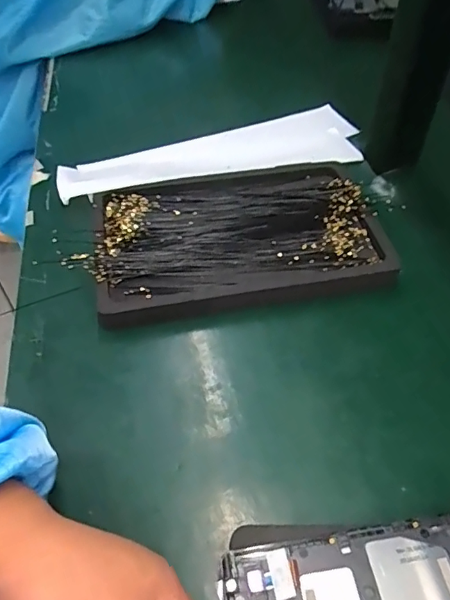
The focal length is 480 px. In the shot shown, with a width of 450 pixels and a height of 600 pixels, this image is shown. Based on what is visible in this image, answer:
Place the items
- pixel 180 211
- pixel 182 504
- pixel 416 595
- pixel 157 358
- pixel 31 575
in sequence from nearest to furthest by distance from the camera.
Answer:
pixel 31 575 < pixel 416 595 < pixel 182 504 < pixel 157 358 < pixel 180 211

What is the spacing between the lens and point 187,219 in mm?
425

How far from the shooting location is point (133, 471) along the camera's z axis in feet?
0.996

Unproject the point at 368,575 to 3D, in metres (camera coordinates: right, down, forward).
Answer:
(0.073, 0.141, 0.244)

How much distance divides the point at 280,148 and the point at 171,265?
198 millimetres

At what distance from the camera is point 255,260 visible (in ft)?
1.317

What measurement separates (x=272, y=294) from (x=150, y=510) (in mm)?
180

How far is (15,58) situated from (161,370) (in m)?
0.556

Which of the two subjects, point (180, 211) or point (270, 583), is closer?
point (270, 583)

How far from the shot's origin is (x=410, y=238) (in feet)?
1.350

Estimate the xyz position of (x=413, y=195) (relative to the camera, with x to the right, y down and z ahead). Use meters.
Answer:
(0.183, -0.101, 0.461)

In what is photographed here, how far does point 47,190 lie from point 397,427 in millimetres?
391

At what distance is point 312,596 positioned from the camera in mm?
238

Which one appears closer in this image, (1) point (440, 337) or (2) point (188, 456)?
(2) point (188, 456)

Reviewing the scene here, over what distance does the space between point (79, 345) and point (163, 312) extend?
6.7cm

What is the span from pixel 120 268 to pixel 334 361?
18.4 cm

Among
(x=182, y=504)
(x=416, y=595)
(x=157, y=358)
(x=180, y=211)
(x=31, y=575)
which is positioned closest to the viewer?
(x=31, y=575)

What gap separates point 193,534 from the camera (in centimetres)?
27.9

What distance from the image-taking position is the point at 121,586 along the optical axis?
204 mm

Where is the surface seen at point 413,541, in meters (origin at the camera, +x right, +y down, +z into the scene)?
(0.100, 0.128, 0.252)

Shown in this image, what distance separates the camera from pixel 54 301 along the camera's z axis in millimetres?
373

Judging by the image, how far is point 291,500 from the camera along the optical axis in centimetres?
29.2
